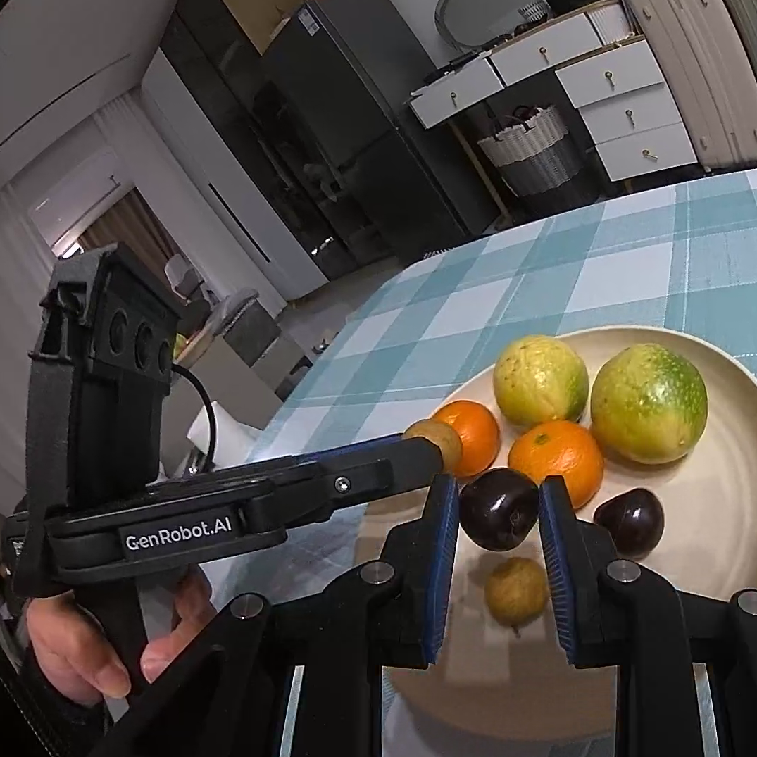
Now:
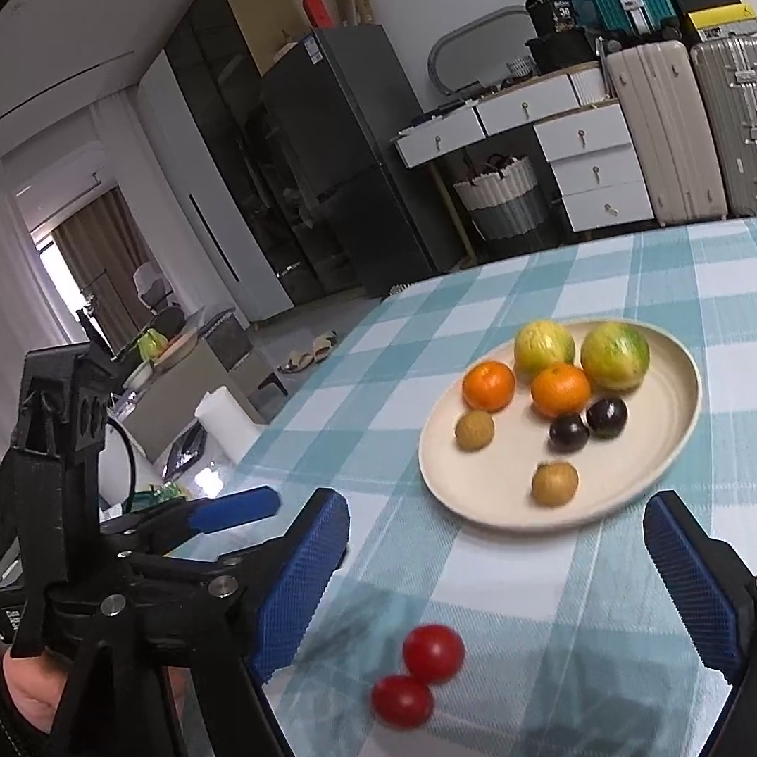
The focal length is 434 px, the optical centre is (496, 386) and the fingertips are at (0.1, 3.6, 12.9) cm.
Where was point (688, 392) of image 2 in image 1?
out of view
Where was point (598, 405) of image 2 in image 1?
[615, 506]
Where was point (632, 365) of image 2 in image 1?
[675, 435]
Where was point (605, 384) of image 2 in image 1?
[632, 458]
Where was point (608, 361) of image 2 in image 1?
[634, 427]
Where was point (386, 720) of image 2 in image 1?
out of view
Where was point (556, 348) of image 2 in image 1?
[553, 390]
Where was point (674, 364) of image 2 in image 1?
[745, 411]
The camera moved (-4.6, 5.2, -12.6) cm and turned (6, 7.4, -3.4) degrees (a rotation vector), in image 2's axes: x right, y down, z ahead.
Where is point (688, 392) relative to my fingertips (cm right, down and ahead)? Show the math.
In image 1: out of view, so can't triangulate
Depth by eye ~ 27.0 cm
Right of the camera ~ 12.8 cm
Down from the camera ~ 0.4 cm
Offset = (right, down, depth) - fingertips = (12.8, 0.4, 27.0) - (0.1, 3.6, 12.9) = (12.7, -3.2, 14.1) cm
If I closed now, would that point be between the fingertips? no
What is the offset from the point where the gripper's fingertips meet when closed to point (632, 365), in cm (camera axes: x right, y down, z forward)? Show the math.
In image 1: (675, 435)
Lens distortion: small
With the camera's turn undone = (675, 435) rotated by (-6, -7.4, 3.4) degrees = (611, 487)
Shift in y = 487 - 365 = 122 px
Pixels from centre = 487 - 386 = 101 px
Depth = (focal length * move down - pixels from centre * move ahead) / shift = (434 * 5.2 - 101 * (-12.6)) / 122 = (2256.8 - (-1272.6)) / 122 = 3529.4 / 122 = 28.9 cm
Right of the camera ~ 9.3 cm
Down from the camera ~ -1.4 cm
Offset = (right, down, depth) - fingertips = (9.3, -1.4, 28.9) - (0.1, 3.6, 12.9) = (9.2, -5.0, 16.0) cm
If I closed now, would that point be between the fingertips? no
